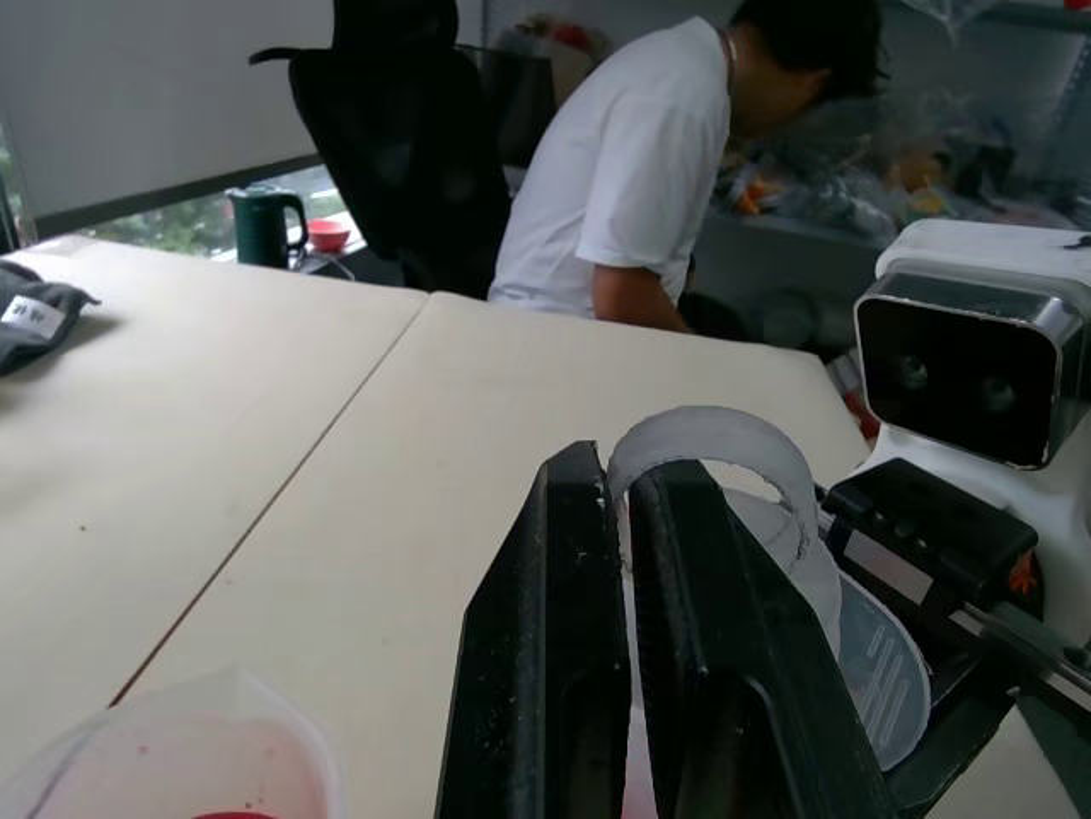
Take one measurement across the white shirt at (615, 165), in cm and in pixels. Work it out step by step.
Actual size ≈ 23.0 cm
Edges: (541, 144), (711, 193)
Size in the image = √((711 − 541)² + (193 − 144)²) = 177 px
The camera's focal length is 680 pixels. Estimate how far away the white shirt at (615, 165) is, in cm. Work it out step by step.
Distance = focal length × actual size ÷ size in the image = 680 × 23.0 ÷ 177 = 88.4 cm
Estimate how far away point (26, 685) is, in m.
0.251
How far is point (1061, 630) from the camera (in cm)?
14.7
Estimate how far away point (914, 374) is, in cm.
14.4
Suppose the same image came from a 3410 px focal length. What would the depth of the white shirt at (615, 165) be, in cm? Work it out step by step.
Distance = focal length × actual size ÷ size in the image = 3410 × 23.0 ÷ 177 = 443.1 cm
